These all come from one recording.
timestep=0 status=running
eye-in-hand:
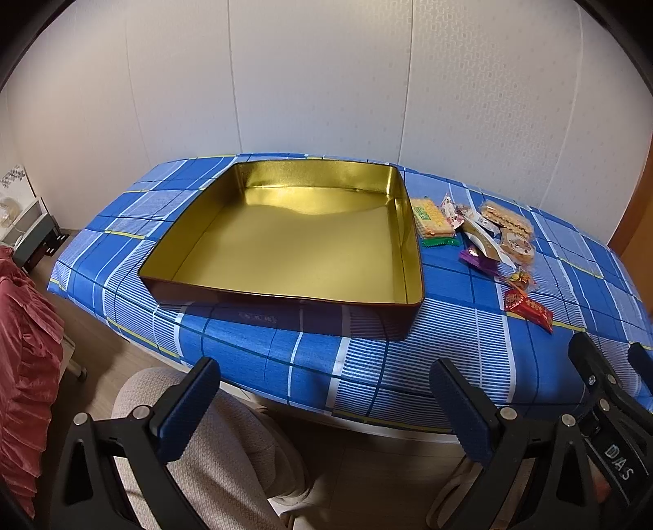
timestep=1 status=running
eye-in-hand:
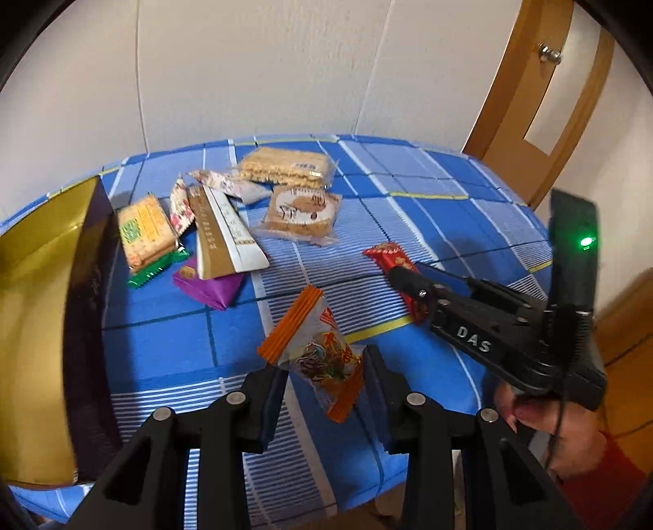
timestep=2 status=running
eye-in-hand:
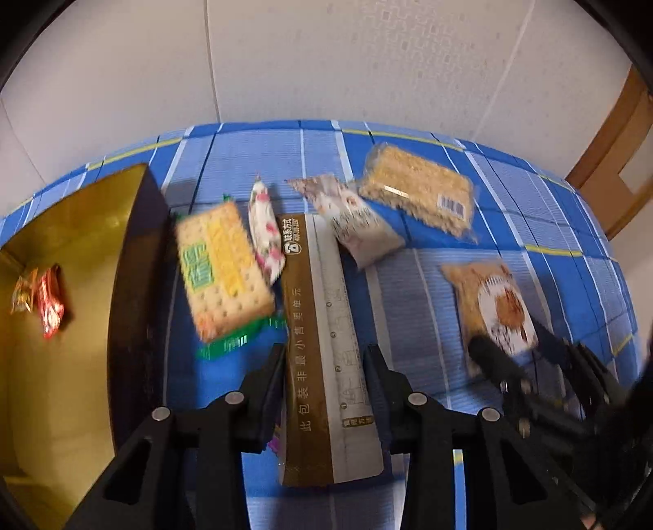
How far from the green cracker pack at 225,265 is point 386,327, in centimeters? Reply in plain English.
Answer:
The distance separating point 386,327 and the green cracker pack at 225,265 is roughly 10.5cm.
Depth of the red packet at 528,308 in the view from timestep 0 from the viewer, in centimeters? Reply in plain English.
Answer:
The red packet at 528,308 in the view from timestep 0 has a depth from the camera of 21.6cm.
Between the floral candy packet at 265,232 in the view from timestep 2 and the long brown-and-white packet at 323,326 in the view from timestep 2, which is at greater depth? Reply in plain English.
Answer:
Seen from the camera, of the floral candy packet at 265,232 in the view from timestep 2 and the long brown-and-white packet at 323,326 in the view from timestep 2 the further one is the floral candy packet.
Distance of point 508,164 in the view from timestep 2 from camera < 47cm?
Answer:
Yep.
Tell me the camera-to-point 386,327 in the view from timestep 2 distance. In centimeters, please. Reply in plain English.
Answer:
Relative to the camera, point 386,327 in the view from timestep 2 sits at a depth of 15.1cm.
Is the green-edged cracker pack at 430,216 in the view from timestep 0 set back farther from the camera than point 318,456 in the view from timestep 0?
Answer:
Nope.
